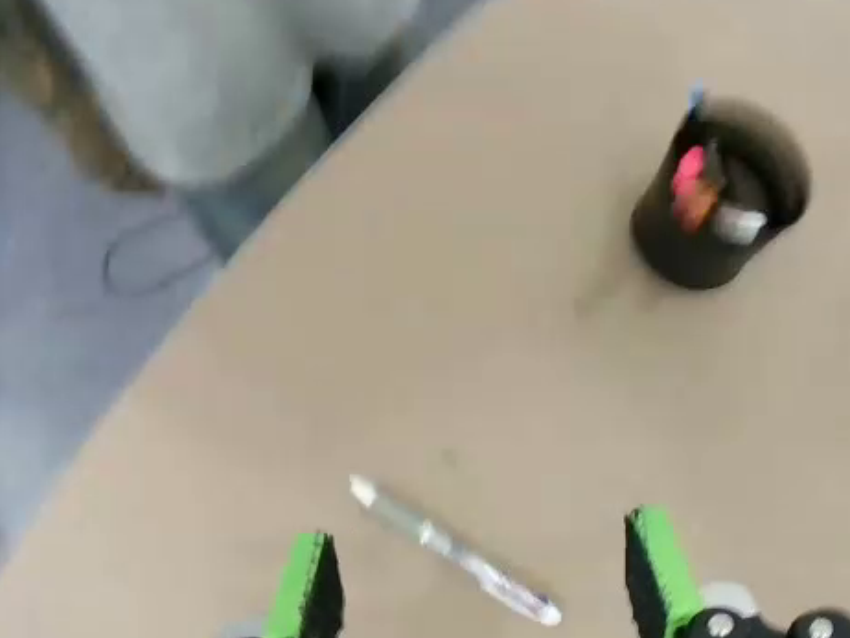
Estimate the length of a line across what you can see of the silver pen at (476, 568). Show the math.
True span ≈ 14.4 cm
Edge pixels: (350, 484), (558, 623)
Apparent span = √((558 - 350)² + (623 - 484)²) = 250 px
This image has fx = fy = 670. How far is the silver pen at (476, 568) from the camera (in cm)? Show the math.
Distance = focal length × true span / apparent span = 670 × 14.4 / 250 = 38.6 cm
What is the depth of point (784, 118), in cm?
43.8
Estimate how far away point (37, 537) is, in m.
0.374
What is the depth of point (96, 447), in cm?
38.6
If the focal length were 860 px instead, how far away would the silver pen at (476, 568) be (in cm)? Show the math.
Distance = focal length × true span / apparent span = 860 × 14.4 / 250 = 49.5 cm
